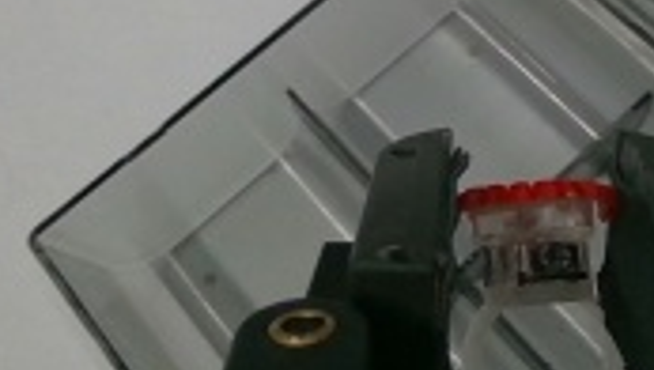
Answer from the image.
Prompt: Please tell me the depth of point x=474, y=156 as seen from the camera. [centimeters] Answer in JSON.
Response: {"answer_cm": 20.6}

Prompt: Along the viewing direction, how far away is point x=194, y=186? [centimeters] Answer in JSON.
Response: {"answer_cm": 20.1}

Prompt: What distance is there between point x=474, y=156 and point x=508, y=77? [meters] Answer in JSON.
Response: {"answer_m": 0.023}

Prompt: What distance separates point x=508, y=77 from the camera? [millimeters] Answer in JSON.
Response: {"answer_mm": 210}

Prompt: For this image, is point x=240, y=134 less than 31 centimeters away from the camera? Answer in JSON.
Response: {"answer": true}

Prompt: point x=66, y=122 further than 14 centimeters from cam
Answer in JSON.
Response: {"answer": true}

